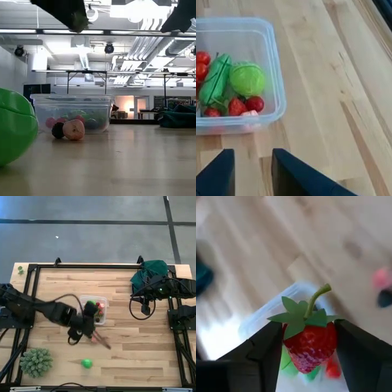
<question>depth of point (199,51)</question>
<answer>41.5 centimetres</answer>
<question>Which is closest to the camera between the tupperware @ (210,72) and point (258,2)?</question>
<answer>the tupperware @ (210,72)</answer>
<question>In this picture, how far from the camera is point (348,3)?</question>
<answer>57.3 centimetres</answer>
<question>From the camera, how far is point (283,38)?</question>
<answer>48.9 centimetres</answer>
